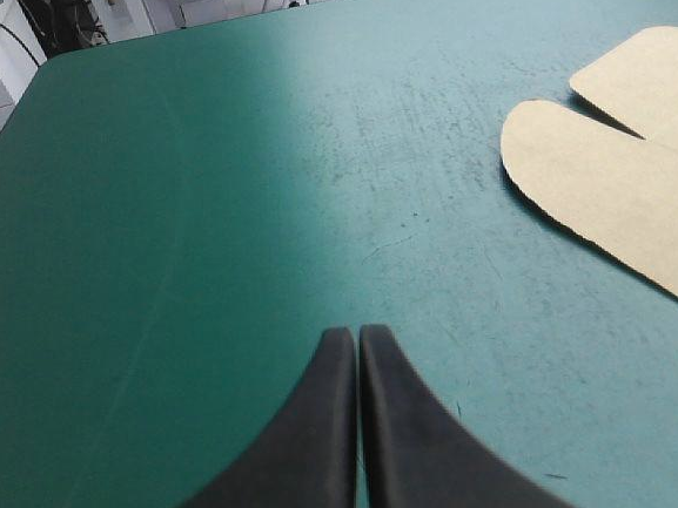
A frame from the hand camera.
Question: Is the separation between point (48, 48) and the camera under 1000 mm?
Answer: No.

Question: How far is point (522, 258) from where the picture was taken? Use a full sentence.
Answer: In this image, the depth of point (522, 258) is roughly 357 mm.

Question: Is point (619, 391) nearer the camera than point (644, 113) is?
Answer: Yes.

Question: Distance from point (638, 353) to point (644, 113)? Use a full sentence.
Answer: The distance from point (644, 113) to point (638, 353) is 227 mm.

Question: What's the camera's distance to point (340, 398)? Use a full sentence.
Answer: The distance between the camera and point (340, 398) comes out to 90 mm.

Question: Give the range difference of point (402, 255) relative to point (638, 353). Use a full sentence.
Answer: Taking point (638, 353) as the reference, point (402, 255) is farther away by 76 mm.

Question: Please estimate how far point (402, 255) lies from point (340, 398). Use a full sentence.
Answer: Measured in 3D, the distance from point (402, 255) to point (340, 398) is 289 mm.

